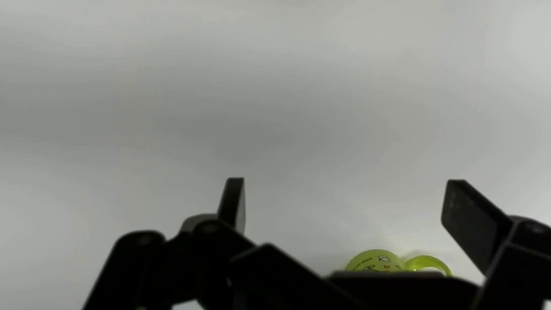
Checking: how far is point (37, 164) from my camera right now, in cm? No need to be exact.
42
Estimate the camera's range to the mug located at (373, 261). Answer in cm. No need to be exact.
43
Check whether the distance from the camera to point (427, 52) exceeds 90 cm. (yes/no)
no
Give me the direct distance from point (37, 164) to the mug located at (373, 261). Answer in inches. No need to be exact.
16
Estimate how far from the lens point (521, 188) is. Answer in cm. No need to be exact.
44
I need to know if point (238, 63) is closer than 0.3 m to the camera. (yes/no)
no
